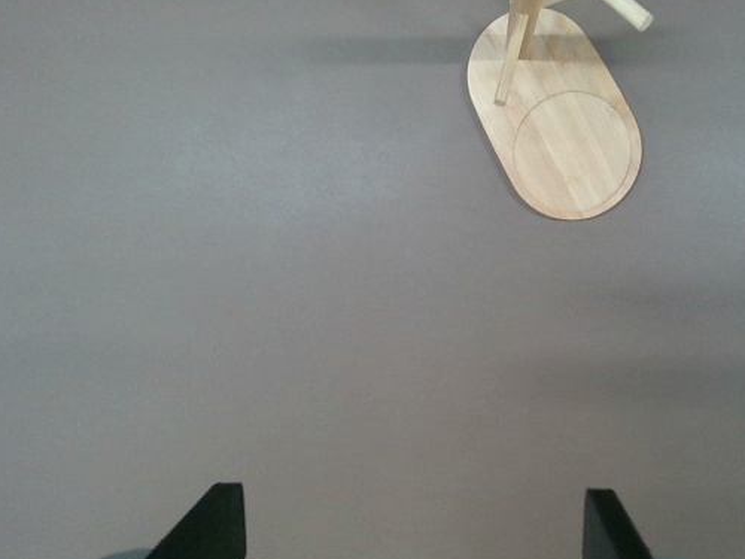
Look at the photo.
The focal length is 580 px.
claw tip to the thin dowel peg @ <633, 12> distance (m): 0.286
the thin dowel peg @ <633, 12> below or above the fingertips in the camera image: above
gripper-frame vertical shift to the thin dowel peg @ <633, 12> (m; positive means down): -0.205
